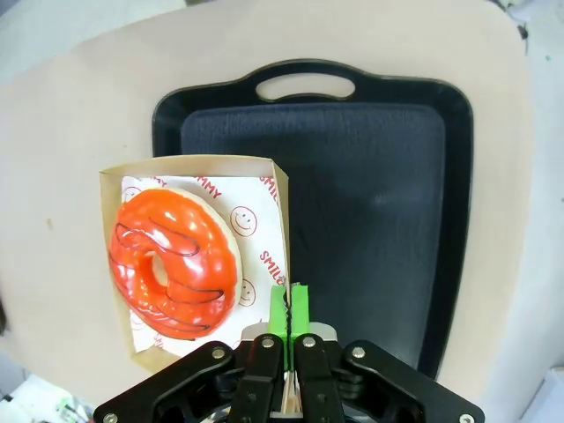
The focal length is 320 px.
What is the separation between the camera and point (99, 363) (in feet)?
1.360

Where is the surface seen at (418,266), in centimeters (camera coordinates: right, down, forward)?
(12.8, 4.6, 28.2)

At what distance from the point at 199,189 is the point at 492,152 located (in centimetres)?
25.7

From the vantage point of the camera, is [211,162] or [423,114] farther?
[423,114]

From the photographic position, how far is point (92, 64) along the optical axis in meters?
0.307

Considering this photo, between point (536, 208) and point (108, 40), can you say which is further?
point (108, 40)

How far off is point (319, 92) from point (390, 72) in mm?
68

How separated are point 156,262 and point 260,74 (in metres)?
0.171

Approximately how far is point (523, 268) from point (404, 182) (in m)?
0.165

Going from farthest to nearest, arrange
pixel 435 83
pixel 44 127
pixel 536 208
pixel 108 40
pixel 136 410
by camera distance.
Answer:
1. pixel 44 127
2. pixel 108 40
3. pixel 536 208
4. pixel 435 83
5. pixel 136 410

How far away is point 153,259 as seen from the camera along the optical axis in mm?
171

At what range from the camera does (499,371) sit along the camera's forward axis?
0.962 ft

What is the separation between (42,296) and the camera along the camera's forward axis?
1.351 feet

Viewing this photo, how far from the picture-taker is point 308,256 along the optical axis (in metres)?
0.299

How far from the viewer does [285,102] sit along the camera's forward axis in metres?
0.274

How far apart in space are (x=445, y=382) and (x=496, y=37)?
37.9 cm

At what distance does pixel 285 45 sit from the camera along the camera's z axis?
0.266 meters

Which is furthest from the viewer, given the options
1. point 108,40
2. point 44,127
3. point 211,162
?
point 44,127

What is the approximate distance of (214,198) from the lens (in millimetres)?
179

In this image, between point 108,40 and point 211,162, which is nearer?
point 211,162

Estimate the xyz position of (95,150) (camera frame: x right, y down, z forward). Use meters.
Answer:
(-0.222, -0.081, 0.328)

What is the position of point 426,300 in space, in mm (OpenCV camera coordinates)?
(143, 82, 288)

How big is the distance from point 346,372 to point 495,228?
25.5cm
